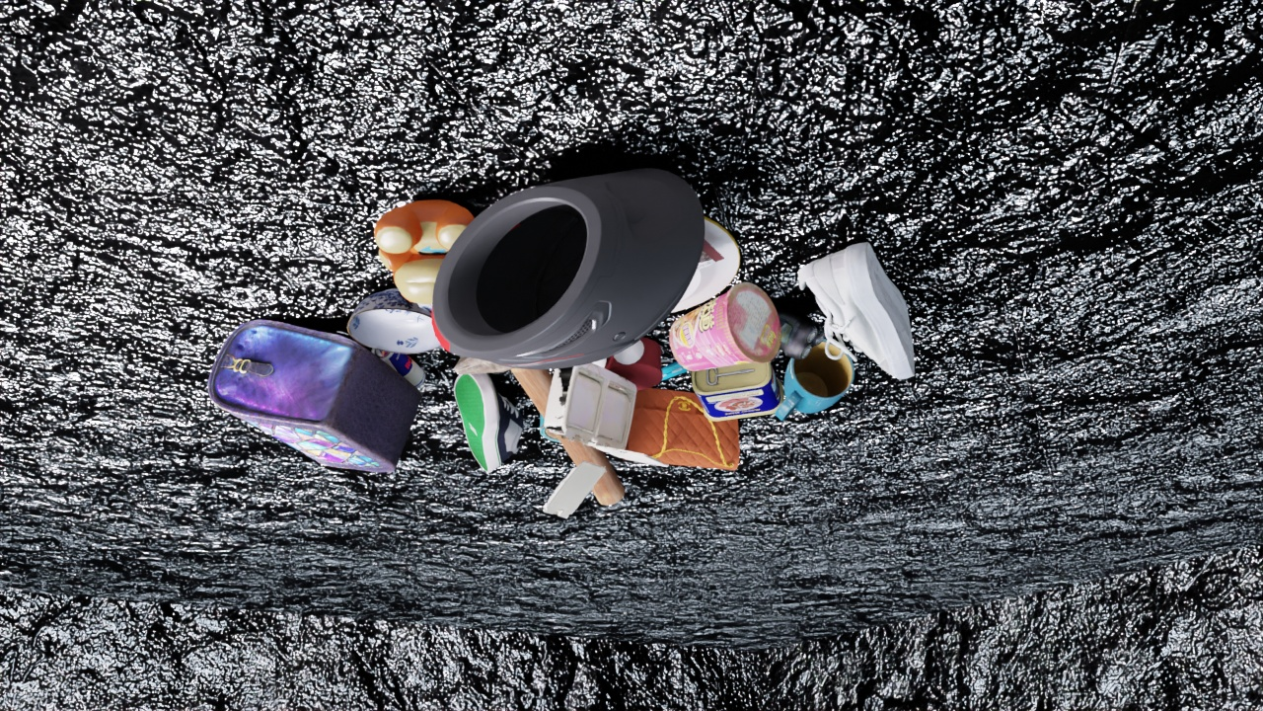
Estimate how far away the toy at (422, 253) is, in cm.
93.3
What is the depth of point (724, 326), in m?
1.040
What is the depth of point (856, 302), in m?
1.022
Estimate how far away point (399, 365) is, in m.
1.182
